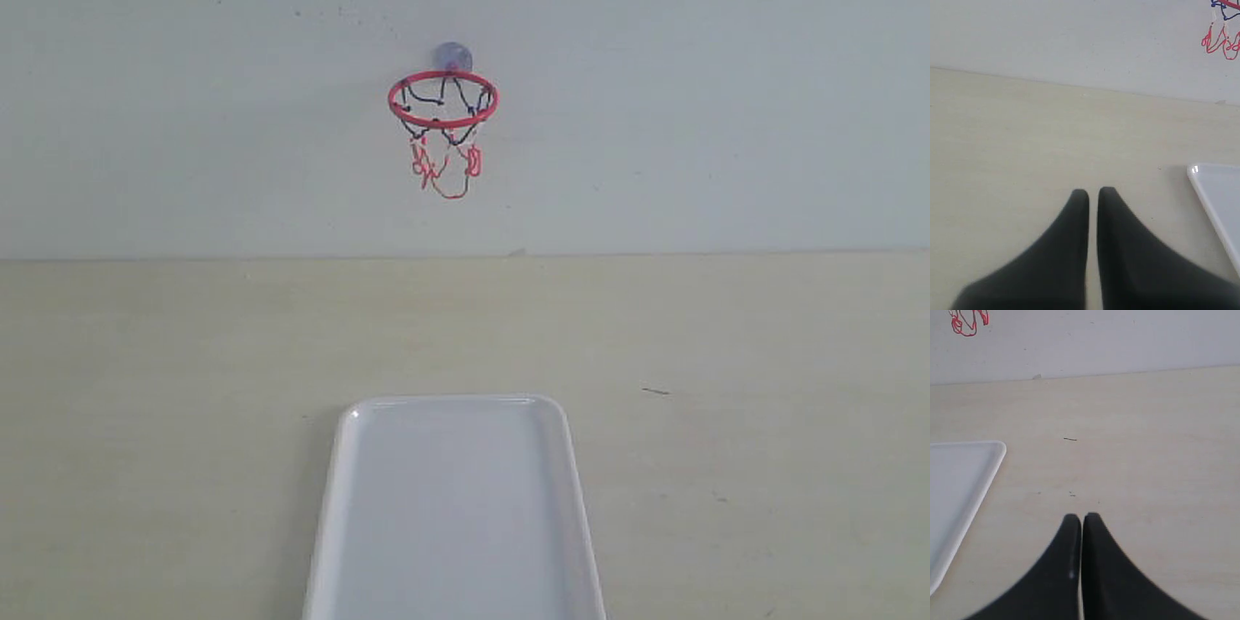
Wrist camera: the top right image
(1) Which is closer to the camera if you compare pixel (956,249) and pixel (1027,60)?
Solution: pixel (956,249)
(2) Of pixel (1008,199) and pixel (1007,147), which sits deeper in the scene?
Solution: pixel (1007,147)
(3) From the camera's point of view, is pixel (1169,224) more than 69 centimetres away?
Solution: Nope
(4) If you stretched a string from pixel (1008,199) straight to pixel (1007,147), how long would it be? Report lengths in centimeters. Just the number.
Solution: 10.7
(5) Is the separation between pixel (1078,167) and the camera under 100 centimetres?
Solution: Yep
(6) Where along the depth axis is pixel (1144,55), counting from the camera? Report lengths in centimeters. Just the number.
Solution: 64.3
